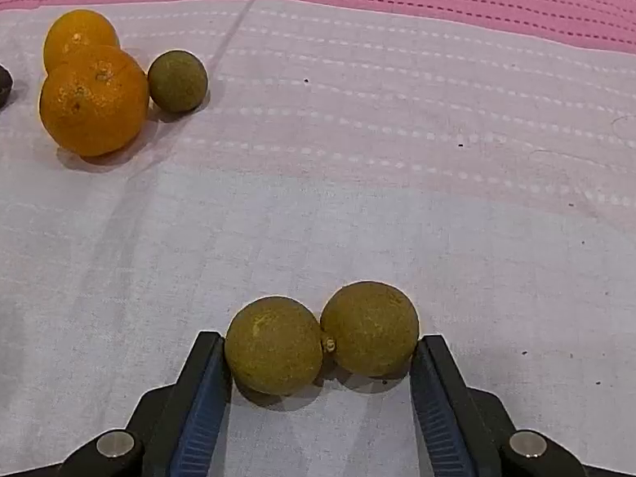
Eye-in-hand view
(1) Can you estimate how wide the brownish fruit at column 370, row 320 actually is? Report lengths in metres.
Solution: Approx. 0.022m.
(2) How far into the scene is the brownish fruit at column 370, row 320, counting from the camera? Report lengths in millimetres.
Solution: Approx. 110mm.
